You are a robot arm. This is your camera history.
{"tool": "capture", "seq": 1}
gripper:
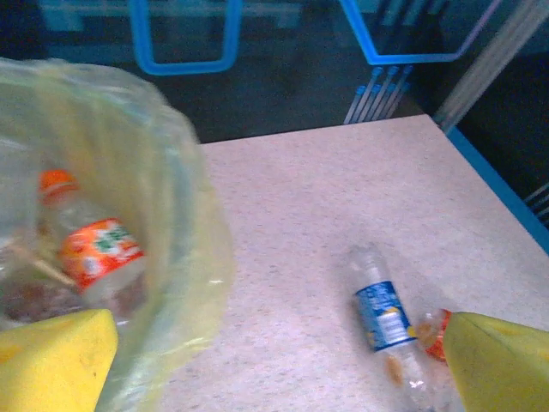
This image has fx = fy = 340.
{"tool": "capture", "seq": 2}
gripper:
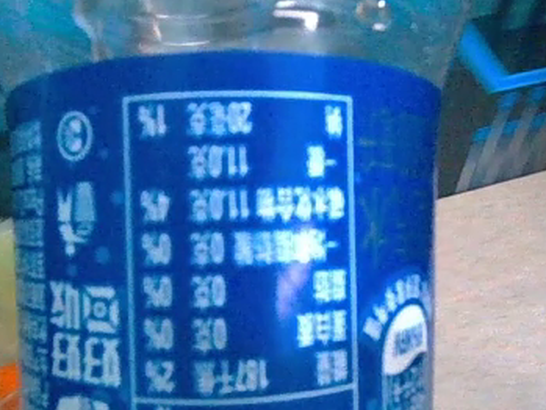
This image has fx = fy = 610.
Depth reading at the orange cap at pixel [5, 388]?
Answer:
about 0.339 meters
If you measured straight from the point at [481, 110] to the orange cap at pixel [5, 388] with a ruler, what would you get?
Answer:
about 0.515 meters
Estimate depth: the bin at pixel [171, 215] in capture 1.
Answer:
about 0.182 meters
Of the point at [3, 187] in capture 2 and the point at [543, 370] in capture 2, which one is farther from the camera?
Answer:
the point at [543, 370] in capture 2
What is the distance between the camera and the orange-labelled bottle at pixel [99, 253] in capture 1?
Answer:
about 0.247 meters
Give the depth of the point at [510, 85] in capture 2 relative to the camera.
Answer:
about 0.631 meters
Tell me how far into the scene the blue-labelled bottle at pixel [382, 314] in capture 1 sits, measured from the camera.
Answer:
about 0.415 meters
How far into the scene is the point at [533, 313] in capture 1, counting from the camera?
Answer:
about 0.525 meters
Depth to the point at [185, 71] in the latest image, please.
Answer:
about 0.050 meters
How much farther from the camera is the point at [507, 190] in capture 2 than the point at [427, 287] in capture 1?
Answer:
0.219 meters
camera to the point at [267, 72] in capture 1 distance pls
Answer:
about 0.521 meters
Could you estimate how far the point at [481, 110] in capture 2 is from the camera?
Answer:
about 0.639 meters
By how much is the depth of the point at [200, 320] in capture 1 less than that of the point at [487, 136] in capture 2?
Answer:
0.526 meters
